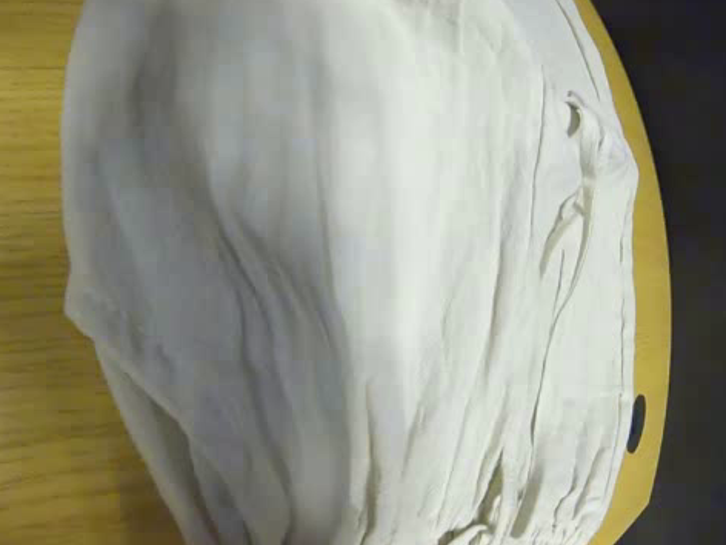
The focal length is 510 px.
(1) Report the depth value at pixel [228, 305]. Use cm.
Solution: Maybe 10.8cm.
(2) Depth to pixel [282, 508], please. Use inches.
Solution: Somewhere near 4.2in.
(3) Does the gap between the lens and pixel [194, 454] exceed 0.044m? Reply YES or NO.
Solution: YES
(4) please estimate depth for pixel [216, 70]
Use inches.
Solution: It's 4.3in away.
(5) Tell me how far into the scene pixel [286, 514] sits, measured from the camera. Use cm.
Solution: It's about 10.8cm away.
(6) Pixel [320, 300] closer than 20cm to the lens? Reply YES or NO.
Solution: YES
